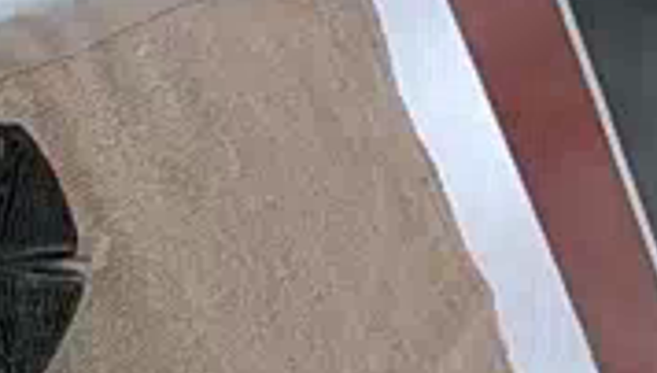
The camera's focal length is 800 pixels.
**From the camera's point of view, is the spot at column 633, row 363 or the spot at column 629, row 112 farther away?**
the spot at column 629, row 112

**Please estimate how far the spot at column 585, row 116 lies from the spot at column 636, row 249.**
approx. 0.6m

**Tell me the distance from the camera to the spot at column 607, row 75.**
approx. 3.1m

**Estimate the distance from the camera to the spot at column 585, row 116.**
approx. 2.9m

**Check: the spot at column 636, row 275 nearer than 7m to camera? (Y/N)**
Y

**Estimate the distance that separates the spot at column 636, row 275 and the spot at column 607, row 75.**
approx. 0.8m

